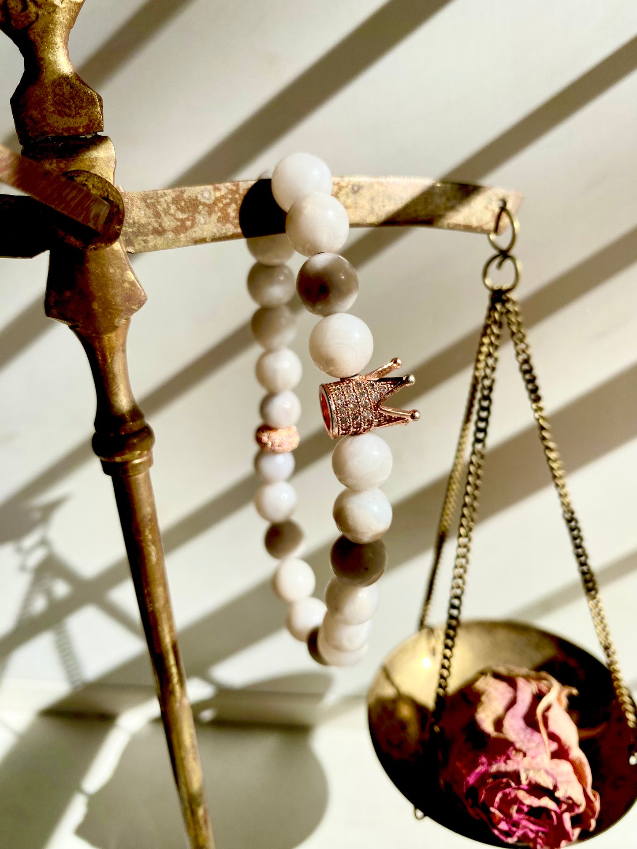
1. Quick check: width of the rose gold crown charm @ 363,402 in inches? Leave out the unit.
0.3
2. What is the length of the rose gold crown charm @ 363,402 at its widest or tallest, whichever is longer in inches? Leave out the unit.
0.5
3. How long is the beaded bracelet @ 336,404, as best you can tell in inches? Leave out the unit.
2.8
